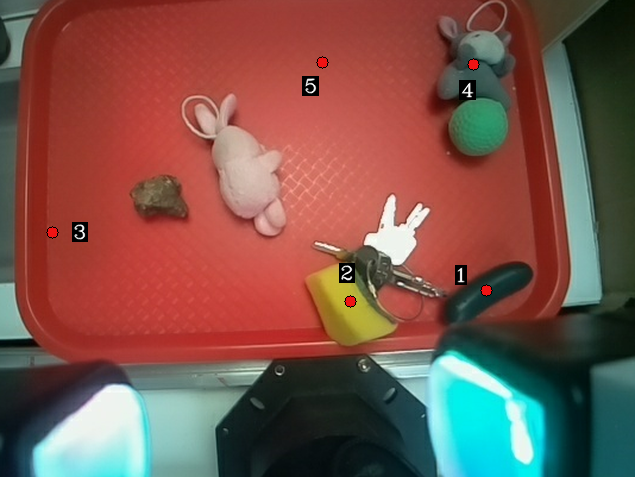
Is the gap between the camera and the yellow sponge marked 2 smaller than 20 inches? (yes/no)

Yes

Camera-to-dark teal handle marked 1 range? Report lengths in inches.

11.5

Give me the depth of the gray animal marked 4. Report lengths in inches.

11.7

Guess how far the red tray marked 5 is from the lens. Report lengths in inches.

12.6

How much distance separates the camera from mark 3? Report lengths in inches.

11.3

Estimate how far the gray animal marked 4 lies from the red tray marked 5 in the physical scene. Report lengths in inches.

4.6

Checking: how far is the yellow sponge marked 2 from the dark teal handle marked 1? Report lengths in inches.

4.1

